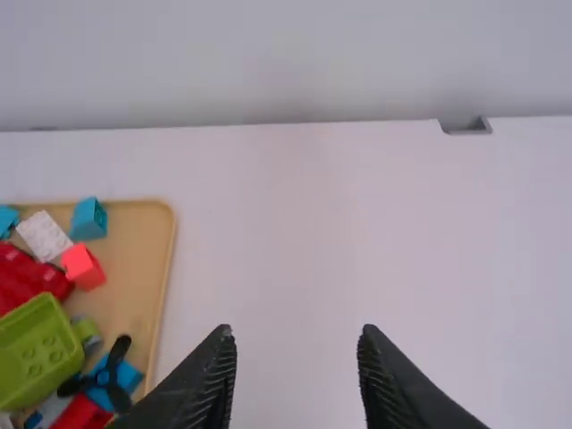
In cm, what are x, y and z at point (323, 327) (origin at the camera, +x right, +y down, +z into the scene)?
(2.6, 9.8, 31.2)

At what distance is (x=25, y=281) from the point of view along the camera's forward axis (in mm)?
307

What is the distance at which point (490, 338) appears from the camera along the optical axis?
0.306m

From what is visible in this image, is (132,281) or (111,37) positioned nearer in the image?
(132,281)

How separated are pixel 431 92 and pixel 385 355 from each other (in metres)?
0.468

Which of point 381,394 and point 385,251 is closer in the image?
point 381,394

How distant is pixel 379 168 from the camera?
41.9 cm

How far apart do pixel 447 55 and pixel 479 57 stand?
41mm

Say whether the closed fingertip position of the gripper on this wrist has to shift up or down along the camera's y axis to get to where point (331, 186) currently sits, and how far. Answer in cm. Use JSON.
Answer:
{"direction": "up", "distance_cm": 7.1}

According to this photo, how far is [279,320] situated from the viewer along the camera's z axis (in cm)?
31.6

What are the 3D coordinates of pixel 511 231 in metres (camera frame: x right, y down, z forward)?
(0.232, 0.014, 0.368)

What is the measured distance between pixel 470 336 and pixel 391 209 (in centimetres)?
14.6

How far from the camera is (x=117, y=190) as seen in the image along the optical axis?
0.399m

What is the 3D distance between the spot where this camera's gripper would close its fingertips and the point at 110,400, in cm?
23.5

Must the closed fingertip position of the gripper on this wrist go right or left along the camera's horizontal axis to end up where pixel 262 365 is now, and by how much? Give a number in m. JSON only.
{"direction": "left", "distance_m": 0.027}

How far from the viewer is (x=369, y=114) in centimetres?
49.0

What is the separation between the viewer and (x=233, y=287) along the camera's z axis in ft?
1.094

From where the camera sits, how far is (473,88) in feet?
1.516

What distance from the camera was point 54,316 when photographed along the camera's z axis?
284mm

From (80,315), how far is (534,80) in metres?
0.595

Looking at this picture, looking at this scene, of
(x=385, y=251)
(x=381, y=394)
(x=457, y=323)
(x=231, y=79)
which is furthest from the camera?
(x=231, y=79)

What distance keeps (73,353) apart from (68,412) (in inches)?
1.69

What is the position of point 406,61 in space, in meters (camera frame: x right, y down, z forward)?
(0.139, -0.194, 0.429)

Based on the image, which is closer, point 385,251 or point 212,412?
point 212,412

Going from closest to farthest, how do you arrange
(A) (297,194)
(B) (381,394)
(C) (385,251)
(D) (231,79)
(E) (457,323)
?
(B) (381,394) < (E) (457,323) < (C) (385,251) < (A) (297,194) < (D) (231,79)

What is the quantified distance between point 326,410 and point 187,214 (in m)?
0.236

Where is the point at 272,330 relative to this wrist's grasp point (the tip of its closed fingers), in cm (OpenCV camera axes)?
(-2.0, 6.6, 21.6)
